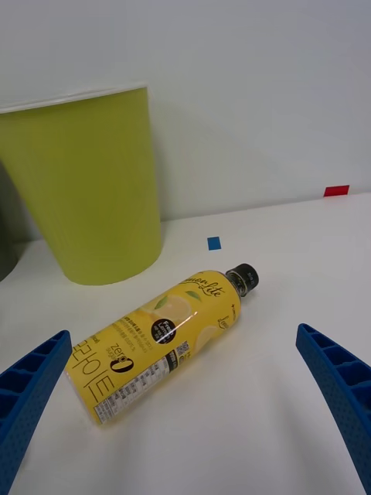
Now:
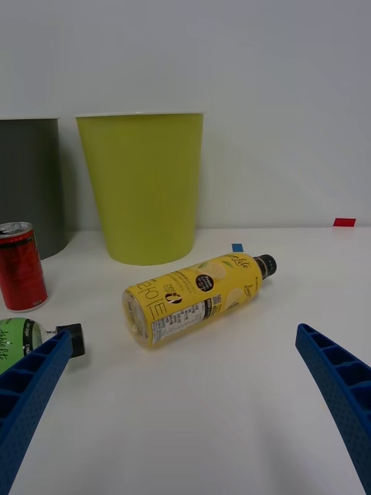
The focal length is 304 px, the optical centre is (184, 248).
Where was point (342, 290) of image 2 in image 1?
[341, 293]
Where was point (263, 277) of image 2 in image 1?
[243, 294]
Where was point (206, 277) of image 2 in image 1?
[165, 322]
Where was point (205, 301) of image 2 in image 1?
[167, 355]
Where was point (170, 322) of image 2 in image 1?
[122, 397]
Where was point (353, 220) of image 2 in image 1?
[346, 187]
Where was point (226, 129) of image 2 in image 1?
[183, 98]
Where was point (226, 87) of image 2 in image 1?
[174, 42]
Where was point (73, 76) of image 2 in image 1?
out of view
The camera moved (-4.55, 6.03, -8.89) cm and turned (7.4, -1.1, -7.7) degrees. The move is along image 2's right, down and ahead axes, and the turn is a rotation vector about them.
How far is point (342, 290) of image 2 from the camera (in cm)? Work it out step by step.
Same point in image 1: (341, 293)
Lens distortion: small
Without the rotation = (341, 293) rotated by (-7.4, 1.1, 7.7) degrees = (343, 357)
Shift in y = 357 - 290 = 67 px
Pixels from centre = 357 - 248 = 109 px
Depth = (focal length · move down - pixels from centre · move ahead) / shift = (304 · 6.03 - 109 · (-8.89)) / 67 = (1833.12 - (-969.01)) / 67 = 2802.13 / 67 = 41.8 cm
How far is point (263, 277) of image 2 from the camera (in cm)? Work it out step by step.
Same point in image 1: (243, 294)
Lens distortion: small
Without the rotation = (243, 294) rotated by (-7.4, 1.1, 7.7) degrees = (241, 344)
Shift in y = 344 - 277 = 67 px
Pixels from centre = 344 - 248 = 96 px
Depth = (focal length · move down - pixels from centre · move ahead) / shift = (304 · 6.03 - 96 · (-8.89)) / 67 = (1833.12 - (-853.44)) / 67 = 2686.56 / 67 = 40.1 cm
